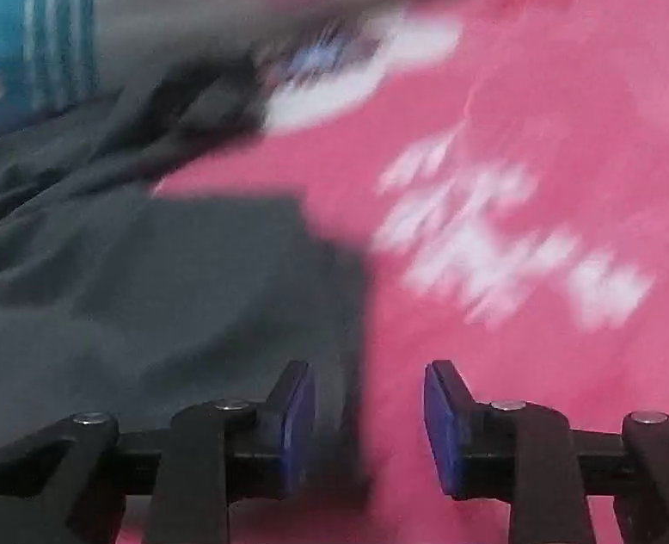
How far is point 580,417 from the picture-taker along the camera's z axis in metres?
0.188

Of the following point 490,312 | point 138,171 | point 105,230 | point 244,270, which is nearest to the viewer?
point 490,312

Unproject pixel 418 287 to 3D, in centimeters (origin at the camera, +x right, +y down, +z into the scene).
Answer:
(3.3, 0.6, 25.7)

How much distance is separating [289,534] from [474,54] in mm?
354

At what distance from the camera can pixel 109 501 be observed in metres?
0.080

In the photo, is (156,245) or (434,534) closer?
(434,534)

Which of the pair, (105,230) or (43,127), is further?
(43,127)

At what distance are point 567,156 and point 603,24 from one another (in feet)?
0.609

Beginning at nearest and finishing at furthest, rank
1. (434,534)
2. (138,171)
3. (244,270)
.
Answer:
(434,534)
(244,270)
(138,171)

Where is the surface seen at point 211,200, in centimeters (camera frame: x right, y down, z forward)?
(-5.9, -3.4, 30.5)

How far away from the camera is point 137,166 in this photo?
0.427 meters

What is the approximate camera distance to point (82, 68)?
1.823ft

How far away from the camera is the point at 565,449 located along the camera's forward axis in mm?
82

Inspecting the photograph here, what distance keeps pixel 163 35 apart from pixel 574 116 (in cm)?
37.5

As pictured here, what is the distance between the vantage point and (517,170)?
0.971 feet

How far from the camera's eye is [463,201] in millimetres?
292

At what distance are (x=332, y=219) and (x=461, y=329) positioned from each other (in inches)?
4.18

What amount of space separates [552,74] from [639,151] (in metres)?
0.113

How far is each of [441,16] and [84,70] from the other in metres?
0.332

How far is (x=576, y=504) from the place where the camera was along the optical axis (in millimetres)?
68

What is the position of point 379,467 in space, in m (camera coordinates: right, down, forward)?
(0.014, 0.062, 0.198)

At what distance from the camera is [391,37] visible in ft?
1.652

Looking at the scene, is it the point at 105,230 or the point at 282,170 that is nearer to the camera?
the point at 105,230
